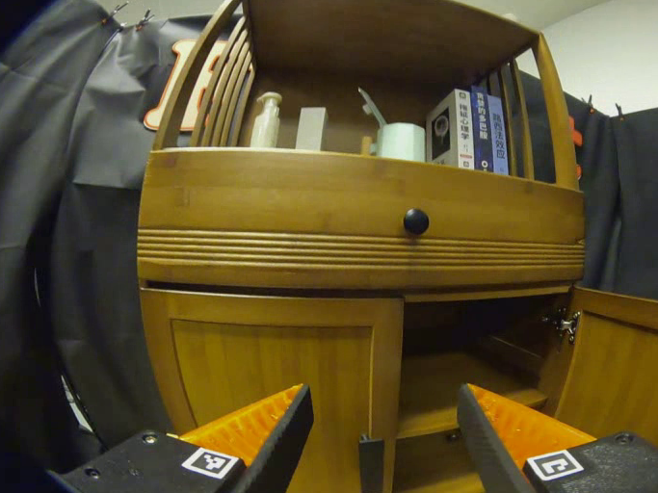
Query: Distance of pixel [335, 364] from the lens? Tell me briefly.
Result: It's roughly 29.9 cm from the lens.
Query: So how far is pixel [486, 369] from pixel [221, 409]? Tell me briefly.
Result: They're about 46.1 cm apart.
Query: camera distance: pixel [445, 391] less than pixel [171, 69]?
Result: yes
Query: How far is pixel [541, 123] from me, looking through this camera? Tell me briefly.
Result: It's 69.5 cm away.
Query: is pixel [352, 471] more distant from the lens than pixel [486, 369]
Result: no
